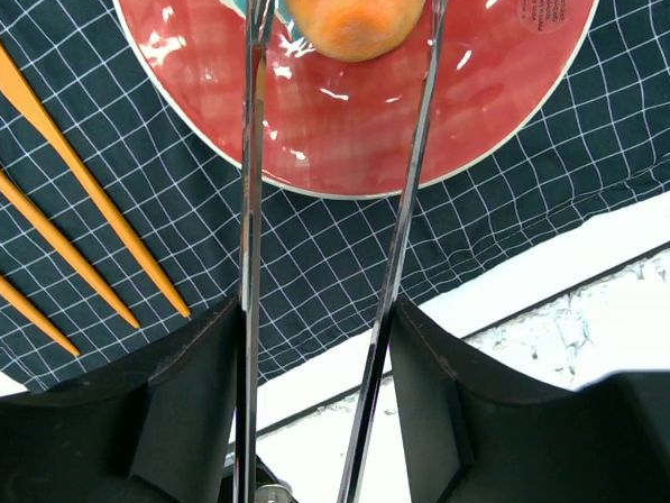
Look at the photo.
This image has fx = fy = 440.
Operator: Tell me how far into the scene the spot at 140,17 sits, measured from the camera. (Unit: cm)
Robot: approximately 19.4 centimeters
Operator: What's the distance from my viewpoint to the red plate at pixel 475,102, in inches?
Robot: approximately 8.6 inches
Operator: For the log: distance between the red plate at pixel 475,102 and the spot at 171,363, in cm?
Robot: approximately 19.3 centimeters
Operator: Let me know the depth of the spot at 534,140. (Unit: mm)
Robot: approximately 243 millimeters
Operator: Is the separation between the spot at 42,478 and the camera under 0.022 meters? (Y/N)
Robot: N
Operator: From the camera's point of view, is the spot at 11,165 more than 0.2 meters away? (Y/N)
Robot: Y
